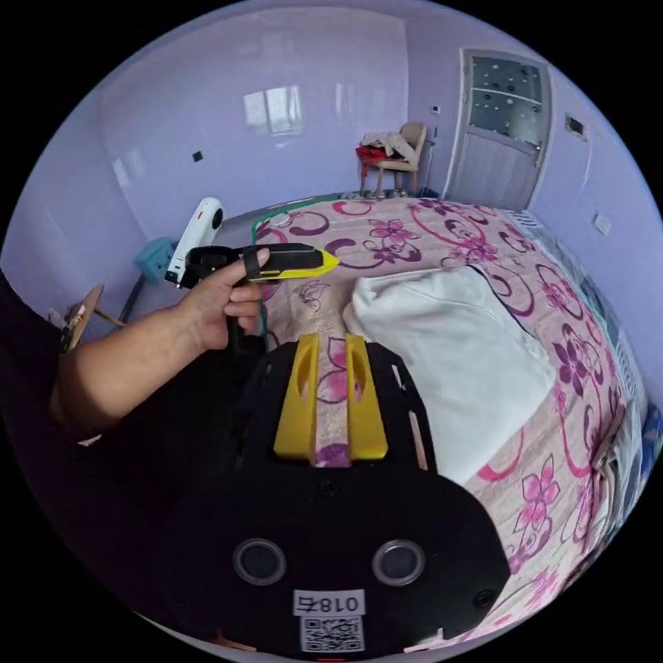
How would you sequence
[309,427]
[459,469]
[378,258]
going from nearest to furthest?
[309,427] → [459,469] → [378,258]

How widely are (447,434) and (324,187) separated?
2.494m

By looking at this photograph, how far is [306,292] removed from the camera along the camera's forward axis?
327 millimetres

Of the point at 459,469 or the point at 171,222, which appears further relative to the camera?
the point at 171,222

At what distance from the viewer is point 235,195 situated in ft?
5.314

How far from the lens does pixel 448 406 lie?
20.6cm

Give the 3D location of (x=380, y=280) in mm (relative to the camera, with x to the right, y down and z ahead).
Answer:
(85, -97, 315)

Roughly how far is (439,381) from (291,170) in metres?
2.332

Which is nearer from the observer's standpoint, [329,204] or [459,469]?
[459,469]

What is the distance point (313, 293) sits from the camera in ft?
1.061

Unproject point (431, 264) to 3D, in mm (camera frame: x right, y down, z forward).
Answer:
(213, -152, 359)

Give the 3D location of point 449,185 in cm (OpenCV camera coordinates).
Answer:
(117.8, -150.2, 135.9)

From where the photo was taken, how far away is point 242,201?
1.715m

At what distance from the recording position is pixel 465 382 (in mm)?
225

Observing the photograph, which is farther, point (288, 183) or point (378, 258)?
point (288, 183)

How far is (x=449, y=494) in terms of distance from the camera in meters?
0.039

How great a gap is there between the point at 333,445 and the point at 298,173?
2.390 m

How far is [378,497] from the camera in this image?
0.042 metres

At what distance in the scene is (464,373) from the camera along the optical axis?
23.2 cm

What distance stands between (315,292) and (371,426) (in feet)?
0.926

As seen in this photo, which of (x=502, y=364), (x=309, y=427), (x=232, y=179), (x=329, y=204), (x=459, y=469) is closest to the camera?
(x=309, y=427)

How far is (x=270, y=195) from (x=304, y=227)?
6.402ft

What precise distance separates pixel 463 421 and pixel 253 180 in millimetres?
2405
